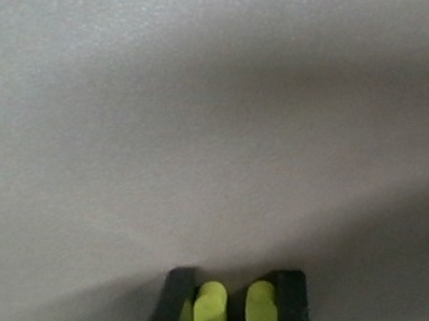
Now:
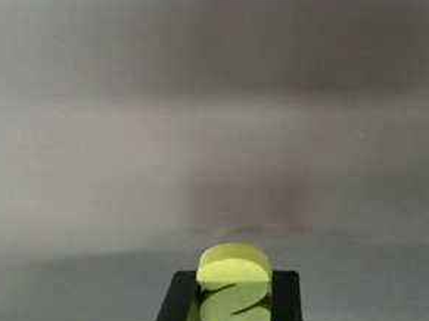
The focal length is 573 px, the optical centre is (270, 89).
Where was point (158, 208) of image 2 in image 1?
out of view
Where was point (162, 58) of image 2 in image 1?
out of view
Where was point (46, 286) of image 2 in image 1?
out of view
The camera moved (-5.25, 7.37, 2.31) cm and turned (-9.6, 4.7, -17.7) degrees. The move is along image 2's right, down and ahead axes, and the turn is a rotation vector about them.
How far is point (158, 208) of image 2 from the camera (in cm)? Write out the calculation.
In image 1: out of view, so can't triangulate
Estimated depth ≈ 16.4 cm
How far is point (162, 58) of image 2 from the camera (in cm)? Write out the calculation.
In image 1: out of view, so can't triangulate
Estimated depth ≈ 15.1 cm
